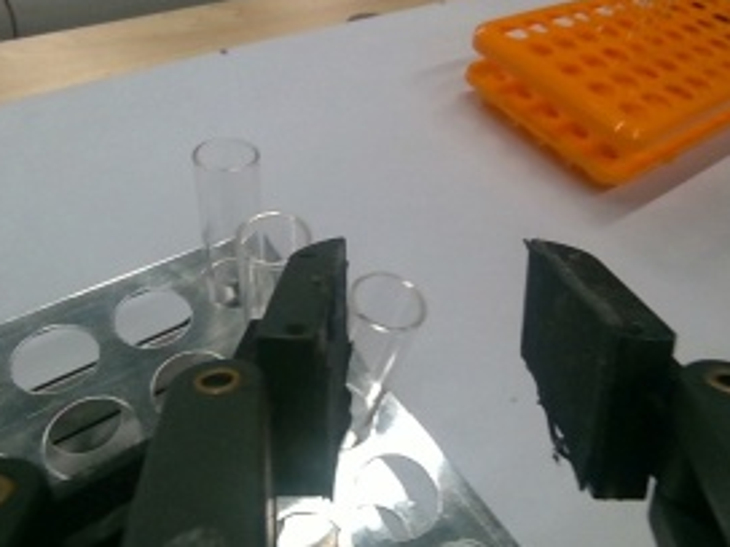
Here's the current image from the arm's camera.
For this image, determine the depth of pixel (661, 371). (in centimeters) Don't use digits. eight centimetres
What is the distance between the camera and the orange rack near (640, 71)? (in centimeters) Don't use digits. thirty-four centimetres
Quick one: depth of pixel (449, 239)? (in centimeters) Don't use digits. twenty-nine centimetres
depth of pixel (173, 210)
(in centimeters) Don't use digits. twenty-eight centimetres
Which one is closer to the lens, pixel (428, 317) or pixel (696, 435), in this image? pixel (696, 435)
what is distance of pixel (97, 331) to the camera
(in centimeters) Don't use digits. fourteen centimetres
